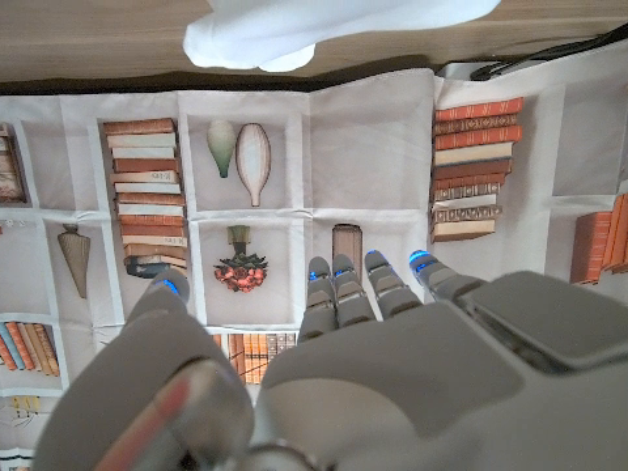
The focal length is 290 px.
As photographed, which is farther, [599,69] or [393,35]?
[599,69]

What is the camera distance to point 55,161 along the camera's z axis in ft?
1.564

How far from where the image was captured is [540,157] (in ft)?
1.603

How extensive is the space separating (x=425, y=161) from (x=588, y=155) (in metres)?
0.220

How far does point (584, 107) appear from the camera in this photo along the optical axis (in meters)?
0.455

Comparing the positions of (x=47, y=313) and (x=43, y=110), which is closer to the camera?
(x=43, y=110)

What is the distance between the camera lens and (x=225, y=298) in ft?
1.717

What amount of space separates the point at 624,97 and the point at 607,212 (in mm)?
139

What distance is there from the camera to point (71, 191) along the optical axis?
0.482 m

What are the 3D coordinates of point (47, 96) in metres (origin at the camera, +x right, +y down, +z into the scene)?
(-0.448, -0.215, 0.451)

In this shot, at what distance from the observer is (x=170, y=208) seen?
0.488m

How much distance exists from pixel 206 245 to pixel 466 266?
18.14 inches

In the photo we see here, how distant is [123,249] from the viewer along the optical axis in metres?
0.503

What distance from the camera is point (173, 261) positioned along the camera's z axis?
1.659ft

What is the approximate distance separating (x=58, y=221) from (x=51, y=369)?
299mm

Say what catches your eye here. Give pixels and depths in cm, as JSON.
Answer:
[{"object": "napkin", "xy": [295, 26], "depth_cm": 16.0}]

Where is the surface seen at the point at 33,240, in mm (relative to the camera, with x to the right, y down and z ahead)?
(-550, 8, 510)

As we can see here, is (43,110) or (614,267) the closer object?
(43,110)
